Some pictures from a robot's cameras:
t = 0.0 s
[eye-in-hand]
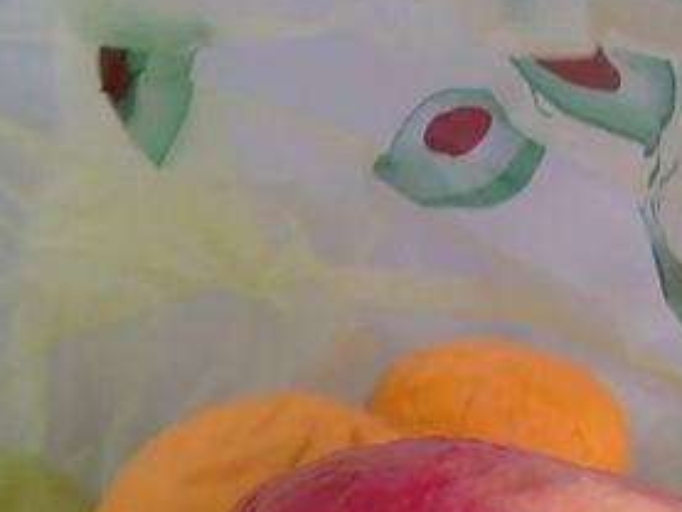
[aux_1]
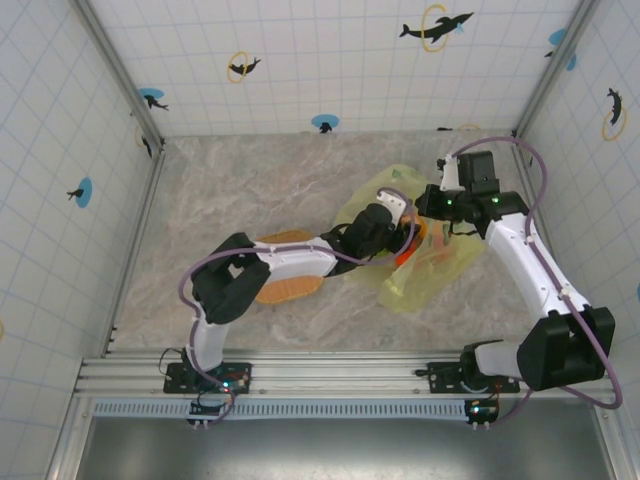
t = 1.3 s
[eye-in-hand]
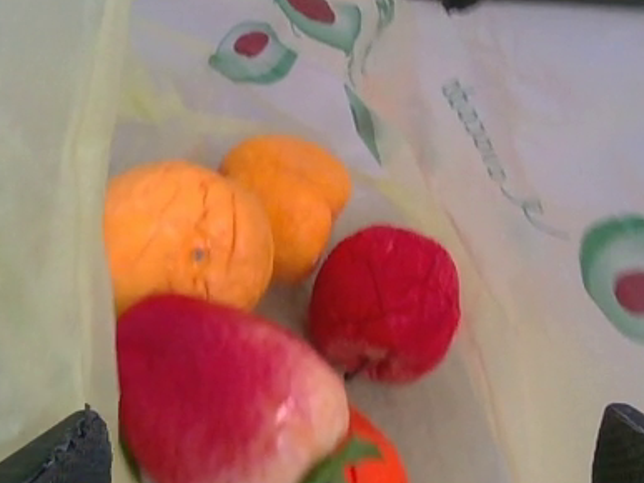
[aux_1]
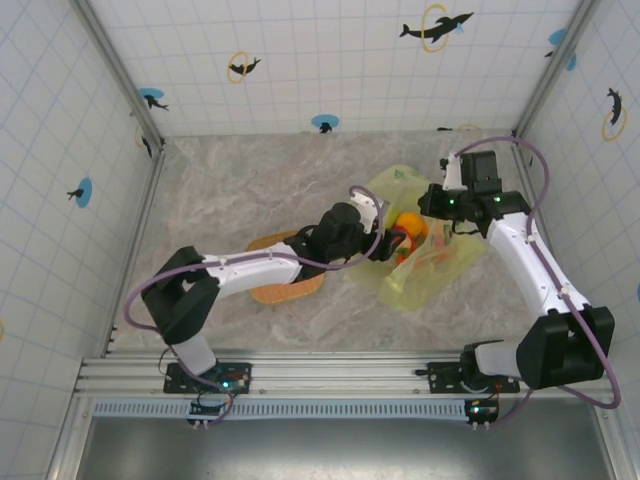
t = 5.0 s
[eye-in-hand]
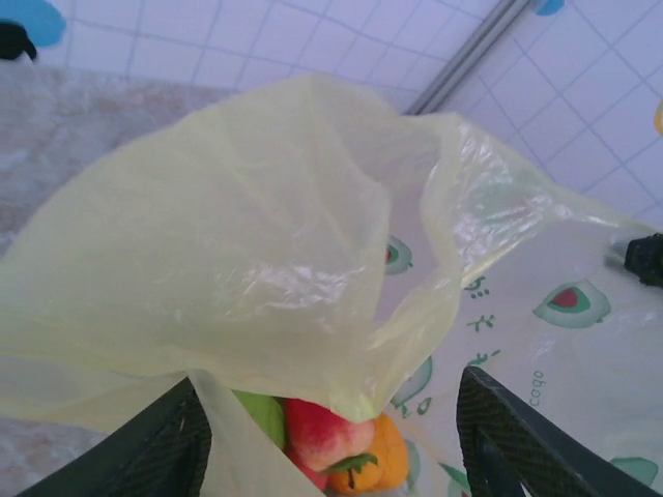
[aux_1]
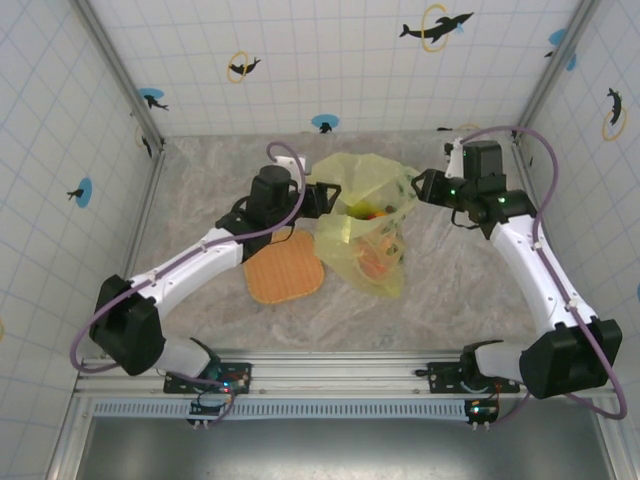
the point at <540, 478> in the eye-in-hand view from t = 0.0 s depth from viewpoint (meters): 0.08
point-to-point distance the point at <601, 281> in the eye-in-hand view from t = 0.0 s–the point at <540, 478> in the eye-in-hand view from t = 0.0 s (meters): 0.23
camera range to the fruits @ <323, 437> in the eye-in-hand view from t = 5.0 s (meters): 0.26
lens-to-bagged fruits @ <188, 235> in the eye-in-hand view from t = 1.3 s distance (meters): 0.21
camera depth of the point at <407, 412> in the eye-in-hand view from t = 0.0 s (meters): 0.19
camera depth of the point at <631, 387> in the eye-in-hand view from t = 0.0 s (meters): 0.28
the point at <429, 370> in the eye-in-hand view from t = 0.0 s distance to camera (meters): 0.20
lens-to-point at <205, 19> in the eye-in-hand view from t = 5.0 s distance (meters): 0.46
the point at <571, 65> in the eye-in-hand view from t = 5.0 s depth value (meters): 0.60
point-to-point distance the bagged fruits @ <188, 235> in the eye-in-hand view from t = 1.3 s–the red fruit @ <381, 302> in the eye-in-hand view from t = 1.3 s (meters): 0.08
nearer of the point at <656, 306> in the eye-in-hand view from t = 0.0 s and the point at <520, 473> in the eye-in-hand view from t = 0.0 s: point at <520, 473> in the eye-in-hand view from t = 0.0 s
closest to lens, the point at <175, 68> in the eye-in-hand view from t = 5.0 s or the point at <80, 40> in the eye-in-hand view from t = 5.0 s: point at <80, 40> in the eye-in-hand view from t = 5.0 s
